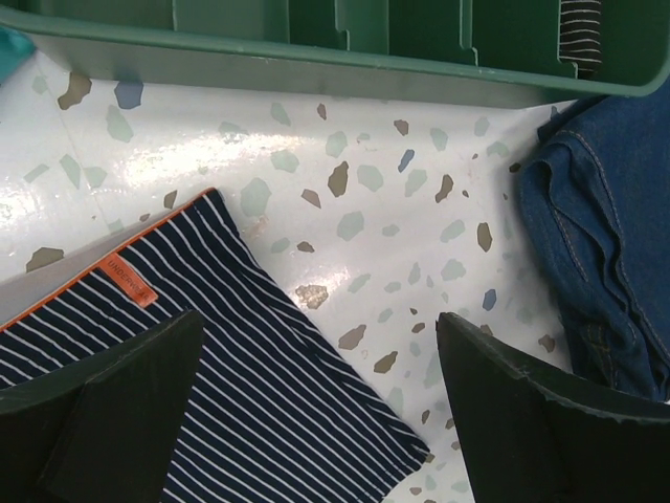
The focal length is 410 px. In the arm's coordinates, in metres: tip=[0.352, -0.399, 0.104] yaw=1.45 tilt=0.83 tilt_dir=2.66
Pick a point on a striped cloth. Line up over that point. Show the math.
Striped cloth: at (285, 424)
Where the gripper would land: (271, 288)
Error right in the picture ≈ 0.009 m
Error up in the picture ≈ -0.085 m
Picture right, in the arm's axes = (cos(yaw), sin(yaw)) = (cos(1.45), sin(1.45)) = (0.121, 0.993)
Picture up, in the arm's axes = (-sin(yaw), cos(yaw)) = (-0.993, 0.121)
Move = error right · picture right + error up · picture up = 0.009 · (0.121, 0.993) + (-0.085) · (-0.993, 0.121) = (0.085, -0.001) m
Goal = tip + move = (0.352, -0.399) + (0.085, -0.001) = (0.437, -0.400) m
Length of the move = √(0.085² + (-0.001)²) = 0.085 m
Lined up before the move (within 0.02 m)? 0.085 ≥ 0.02, so no
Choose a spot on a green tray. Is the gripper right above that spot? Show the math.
Green tray: at (487, 52)
Where the gripper would land: (271, 288)
Error right in the picture ≈ 0.127 m
Error up in the picture ≈ 0.138 m
Picture right, in the arm's axes = (cos(yaw), sin(yaw)) = (cos(1.45), sin(1.45)) = (0.121, 0.993)
Picture up, in the arm's axes = (-sin(yaw), cos(yaw)) = (-0.993, 0.121)
Move = error right · picture right + error up · picture up = 0.127 · (0.121, 0.993) + 0.138 · (-0.993, 0.121) = (-0.122, 0.143) m
Goal = tip + move = (0.352, -0.399) + (-0.122, 0.143) = (0.230, -0.256) m
Length of the move = √((-0.122)² + 0.143²) = 0.188 m
Lined up (within 0.02 m)? 0.188 ≥ 0.02, so no
